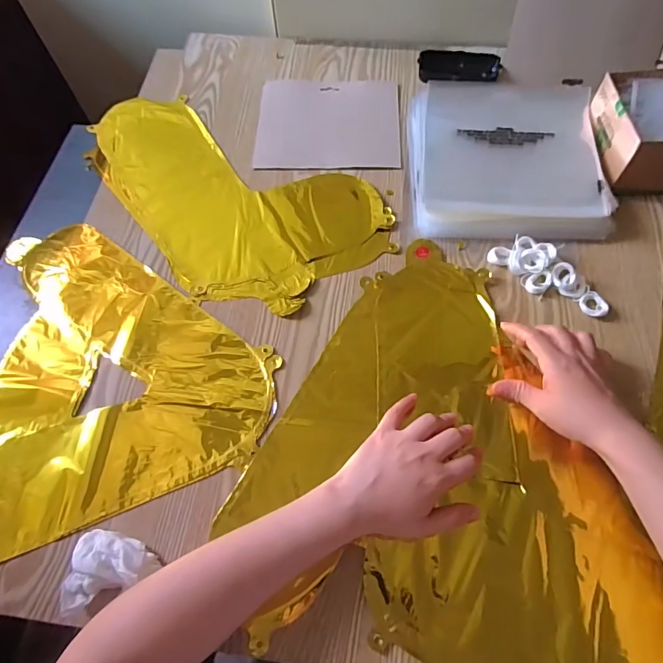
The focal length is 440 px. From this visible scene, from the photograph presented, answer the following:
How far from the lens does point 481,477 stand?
39.4 centimetres

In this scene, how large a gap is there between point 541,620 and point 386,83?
0.678m

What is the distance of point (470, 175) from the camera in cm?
53.5

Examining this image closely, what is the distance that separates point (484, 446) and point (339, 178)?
37.1 cm

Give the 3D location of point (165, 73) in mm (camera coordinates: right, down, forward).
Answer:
(-257, -394, 687)

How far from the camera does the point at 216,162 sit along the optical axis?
597 mm

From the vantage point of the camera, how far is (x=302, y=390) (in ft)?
1.437

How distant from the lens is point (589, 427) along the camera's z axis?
365 mm

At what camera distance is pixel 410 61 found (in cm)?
68.2

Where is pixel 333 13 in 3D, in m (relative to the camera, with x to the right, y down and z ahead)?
(0.002, -0.459, 0.660)

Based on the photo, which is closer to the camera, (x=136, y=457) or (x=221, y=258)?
(x=136, y=457)

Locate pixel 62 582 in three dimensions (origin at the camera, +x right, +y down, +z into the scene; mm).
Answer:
(-230, 214, 356)

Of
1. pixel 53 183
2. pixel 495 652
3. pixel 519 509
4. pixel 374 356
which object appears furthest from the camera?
pixel 53 183

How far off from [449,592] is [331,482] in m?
0.130

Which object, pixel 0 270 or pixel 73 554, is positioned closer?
pixel 73 554

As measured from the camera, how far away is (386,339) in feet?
1.518

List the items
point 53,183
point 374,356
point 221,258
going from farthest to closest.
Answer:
point 53,183
point 221,258
point 374,356

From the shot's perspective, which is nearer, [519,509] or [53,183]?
[519,509]

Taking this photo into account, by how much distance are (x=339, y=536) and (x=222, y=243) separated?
35.8 centimetres

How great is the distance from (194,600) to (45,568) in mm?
165

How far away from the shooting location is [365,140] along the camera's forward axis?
61.5 cm

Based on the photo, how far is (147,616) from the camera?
289 mm

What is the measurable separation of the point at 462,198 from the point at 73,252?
1.542 feet
